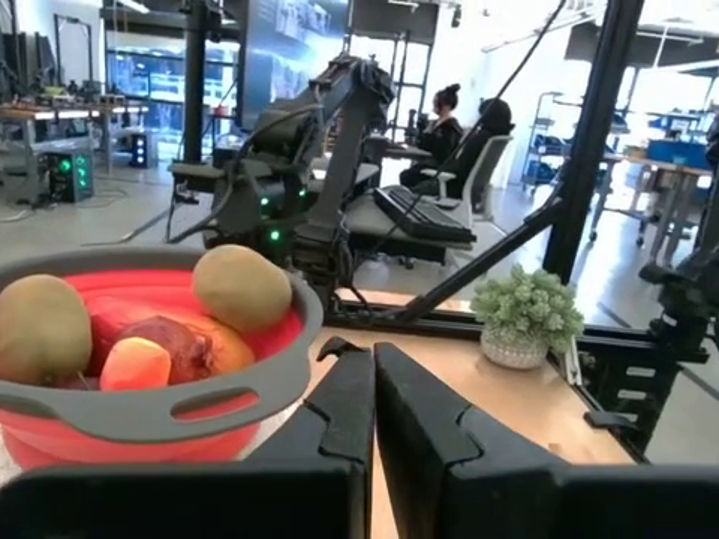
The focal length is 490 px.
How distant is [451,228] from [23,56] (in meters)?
5.273

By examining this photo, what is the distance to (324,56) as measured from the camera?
1.491 meters

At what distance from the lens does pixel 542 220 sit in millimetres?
740

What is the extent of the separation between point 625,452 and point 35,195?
16.268 feet

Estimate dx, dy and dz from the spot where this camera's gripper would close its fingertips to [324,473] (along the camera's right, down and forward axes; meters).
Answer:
(-0.005, -0.005, -0.075)

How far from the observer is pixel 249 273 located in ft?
0.944

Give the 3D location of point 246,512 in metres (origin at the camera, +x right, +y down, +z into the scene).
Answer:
(-0.009, 0.018, 0.035)

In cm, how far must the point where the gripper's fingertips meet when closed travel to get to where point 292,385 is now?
9.6

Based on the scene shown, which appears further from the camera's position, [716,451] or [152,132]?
[152,132]

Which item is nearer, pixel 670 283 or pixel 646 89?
pixel 670 283

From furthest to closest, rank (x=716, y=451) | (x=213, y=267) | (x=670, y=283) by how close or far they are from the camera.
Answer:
(x=716, y=451) → (x=670, y=283) → (x=213, y=267)

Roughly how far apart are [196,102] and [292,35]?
304 millimetres

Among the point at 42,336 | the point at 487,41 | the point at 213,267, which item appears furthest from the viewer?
the point at 487,41

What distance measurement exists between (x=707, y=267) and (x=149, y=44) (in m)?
5.742

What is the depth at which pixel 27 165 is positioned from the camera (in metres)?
4.185

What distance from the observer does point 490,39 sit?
4999mm

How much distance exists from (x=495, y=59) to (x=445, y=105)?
4.020 ft

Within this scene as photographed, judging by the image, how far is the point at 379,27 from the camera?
4971 millimetres

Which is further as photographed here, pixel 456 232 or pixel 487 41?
pixel 487 41

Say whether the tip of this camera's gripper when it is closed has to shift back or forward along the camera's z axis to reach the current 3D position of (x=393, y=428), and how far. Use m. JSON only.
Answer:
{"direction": "back", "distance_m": 0.026}

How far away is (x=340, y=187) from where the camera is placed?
73.8 centimetres

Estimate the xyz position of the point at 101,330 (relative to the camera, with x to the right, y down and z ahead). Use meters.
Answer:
(-0.148, 0.035, 0.265)

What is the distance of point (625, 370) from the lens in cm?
81.6

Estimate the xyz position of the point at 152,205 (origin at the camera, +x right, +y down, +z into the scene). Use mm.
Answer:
(-2069, -634, 4686)

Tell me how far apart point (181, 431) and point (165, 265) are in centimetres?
20.5

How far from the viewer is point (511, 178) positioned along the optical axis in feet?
17.543

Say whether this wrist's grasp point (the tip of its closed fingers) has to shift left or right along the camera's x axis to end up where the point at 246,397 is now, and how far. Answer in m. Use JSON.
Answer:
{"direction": "left", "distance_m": 0.047}
